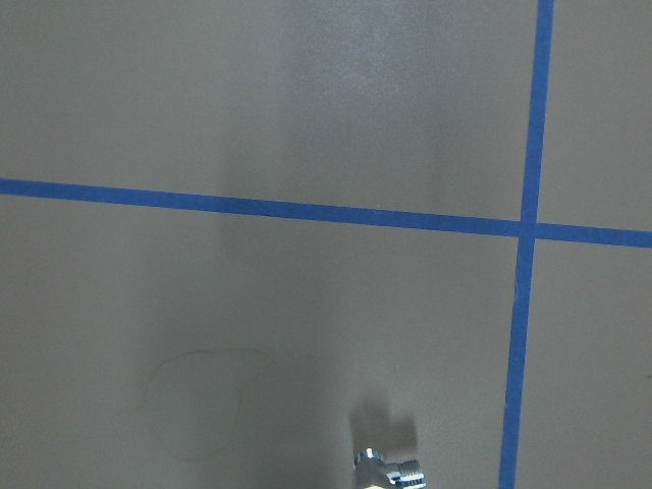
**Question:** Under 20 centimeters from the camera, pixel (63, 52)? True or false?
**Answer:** false

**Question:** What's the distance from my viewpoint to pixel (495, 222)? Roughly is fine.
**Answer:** 29 centimeters

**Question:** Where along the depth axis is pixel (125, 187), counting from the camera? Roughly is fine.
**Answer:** 30 centimeters

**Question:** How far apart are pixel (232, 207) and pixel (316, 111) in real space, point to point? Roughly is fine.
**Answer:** 8 centimeters

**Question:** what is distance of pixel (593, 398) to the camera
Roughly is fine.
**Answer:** 29 centimeters

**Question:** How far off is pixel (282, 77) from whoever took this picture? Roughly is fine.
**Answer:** 30 centimeters

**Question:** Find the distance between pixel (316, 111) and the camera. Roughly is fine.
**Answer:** 30 centimeters

